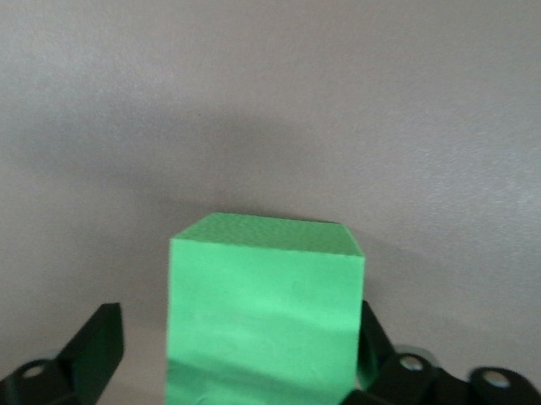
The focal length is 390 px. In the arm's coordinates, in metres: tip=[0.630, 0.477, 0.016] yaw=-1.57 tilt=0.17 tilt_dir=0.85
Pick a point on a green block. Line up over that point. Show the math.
Green block: pixel (262, 312)
Spot straight below the gripper: (235, 309)
Gap right in the picture: about 0.017 m
Gap up in the picture: about 0.016 m
Picture right, in the arm's axes = (cos(yaw), sin(yaw)) = (cos(-1.57), sin(-1.57)) = (0.001, -1.000)
Picture up, in the arm's axes = (-sin(yaw), cos(yaw)) = (1.000, 0.001)
Move = gap right * picture right + gap up * picture up = 0.017 * (0.001, -1.000) + 0.016 * (1.000, 0.001) = (0.016, -0.017) m
Target = tip + move = (0.630, 0.477) + (0.016, -0.017) = (0.646, 0.460) m
Distance to move = sqrt(0.016^2 + (-0.017)^2) = 0.023 m
Lined up already (within 0.02 m)? 0.023 >= 0.02, so no
